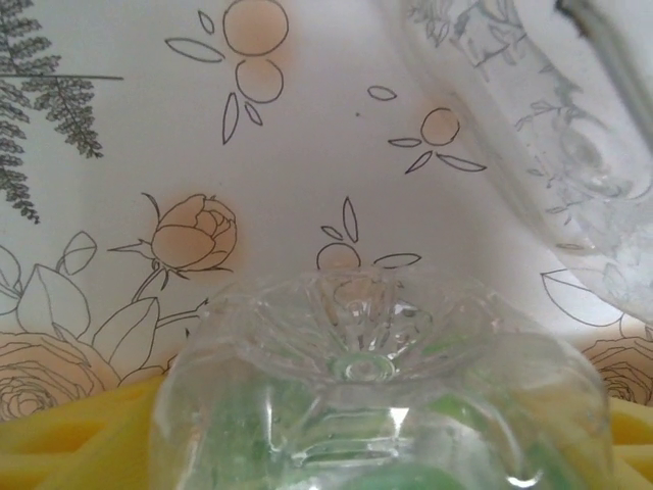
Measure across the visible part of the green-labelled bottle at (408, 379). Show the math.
True size ~ 10.7 cm
Opposite edges: (166, 379), (600, 379)
Size in pixels = 600 - 166 = 434 px
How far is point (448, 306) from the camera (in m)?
0.089
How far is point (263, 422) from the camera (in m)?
0.065
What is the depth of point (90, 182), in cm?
8.2
